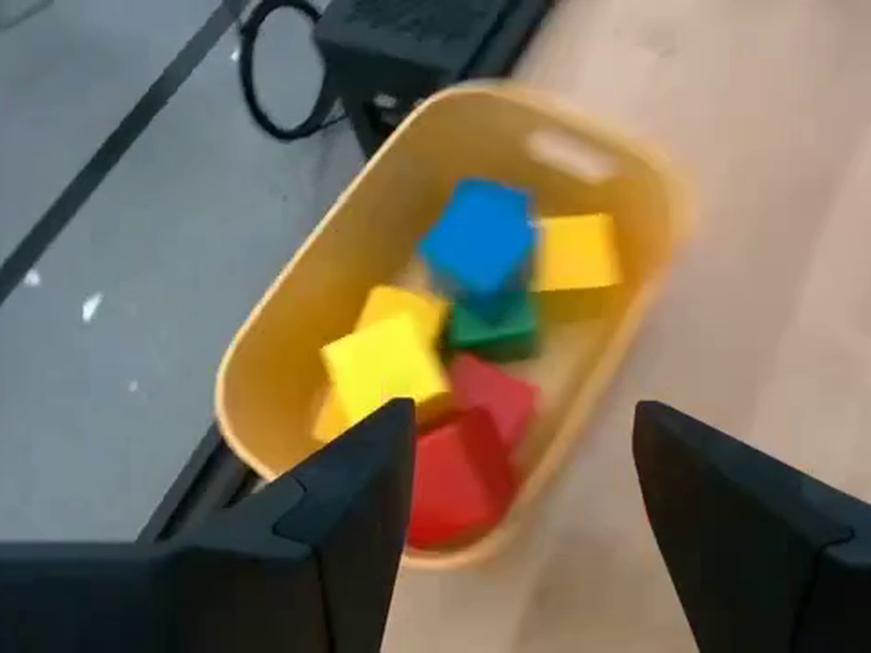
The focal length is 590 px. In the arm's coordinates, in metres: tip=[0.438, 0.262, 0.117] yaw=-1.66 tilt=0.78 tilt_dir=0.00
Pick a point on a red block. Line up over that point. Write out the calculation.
Red block: pixel (465, 479)
Going straight down, the gripper lands at: (530, 497)
Error right in the picture ≈ -0.018 m
Error up in the picture ≈ 0.002 m
Picture right, in the arm's axes = (cos(yaw), sin(yaw)) = (cos(-1.66), sin(-1.66)) = (-0.089, -0.996)
Picture up, in the arm's axes = (-sin(yaw), cos(yaw)) = (0.996, -0.089)
Move = error right * picture right + error up * picture up = -0.018 * (-0.089, -0.996) + 0.002 * (0.996, -0.089) = (0.004, 0.018) m
New position = tip + move = (0.438, 0.262) + (0.004, 0.018) = (0.442, 0.280) m
Length of the move = sqrt(0.004^2 + 0.018^2) = 0.018 m
Lined up before the move (within 0.02 m)? 0.018 < 0.02, so yes
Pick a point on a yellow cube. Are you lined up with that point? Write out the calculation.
Yellow cube: pixel (574, 263)
Going straight down, the gripper lands at: (530, 497)
Error right in the picture ≈ 0.018 m
Error up in the picture ≈ 0.080 m
Picture right, in the arm's axes = (cos(yaw), sin(yaw)) = (cos(-1.66), sin(-1.66)) = (-0.089, -0.996)
Picture up, in the arm's axes = (-sin(yaw), cos(yaw)) = (0.996, -0.089)
Move = error right * picture right + error up * picture up = 0.018 * (-0.089, -0.996) + 0.080 * (0.996, -0.089) = (0.078, -0.025) m
New position = tip + move = (0.438, 0.262) + (0.078, -0.025) = (0.516, 0.237) m
Length of the move = sqrt(0.078^2 + (-0.025)^2) = 0.082 m
Lined up (within 0.02 m)? 0.082 >= 0.02, so no
